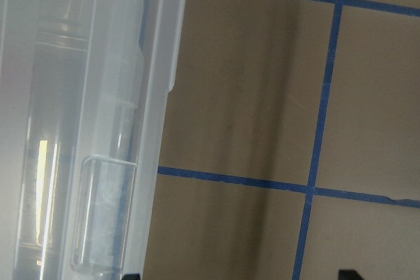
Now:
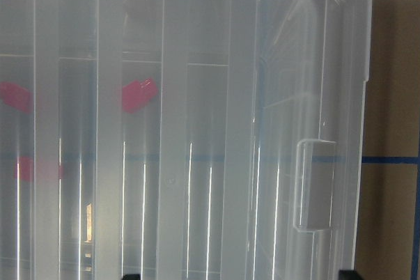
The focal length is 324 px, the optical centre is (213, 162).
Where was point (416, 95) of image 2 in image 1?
[313, 115]
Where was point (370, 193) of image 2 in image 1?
[249, 220]
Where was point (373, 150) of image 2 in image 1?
[258, 172]
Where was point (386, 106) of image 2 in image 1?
[277, 123]
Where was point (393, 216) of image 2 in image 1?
[272, 249]
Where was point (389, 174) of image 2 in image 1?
[273, 201]
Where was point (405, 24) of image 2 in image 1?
[309, 32]
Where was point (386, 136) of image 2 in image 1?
[274, 158]
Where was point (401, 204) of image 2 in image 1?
[282, 236]
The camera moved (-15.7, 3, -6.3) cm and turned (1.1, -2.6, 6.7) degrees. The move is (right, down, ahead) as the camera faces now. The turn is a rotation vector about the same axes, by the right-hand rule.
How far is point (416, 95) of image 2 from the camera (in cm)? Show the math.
In image 1: (313, 115)
Lens distortion: small
With the camera's turn undone = (313, 115) rotated by (-1.1, 2.6, -6.7) degrees = (323, 108)
Parallax in x = 323 - 416 = -93 px
Pixels from centre = 323 - 213 = 110 px
Depth = (focal length * move right - pixels from centre * move ahead) / parallax = (324 * (-15.7) - 110 * (-6.3)) / (-93) = (-5086.8 - (-693)) / (-93) = -4393.8 / (-93) = 47.2 cm
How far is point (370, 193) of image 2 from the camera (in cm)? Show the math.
In image 1: (249, 220)
Lens distortion: small
With the camera's turn undone = (249, 220) rotated by (-1.1, 2.6, -6.7) degrees = (271, 221)
Parallax in x = 271 - 370 = -99 px
Pixels from centre = 271 - 213 = 58 px
Depth = (focal length * move right - pixels from centre * move ahead) / parallax = (324 * (-15.7) - 58 * (-6.3)) / (-99) = (-5086.8 - (-365.4)) / (-99) = -4721.4 / (-99) = 47.7 cm
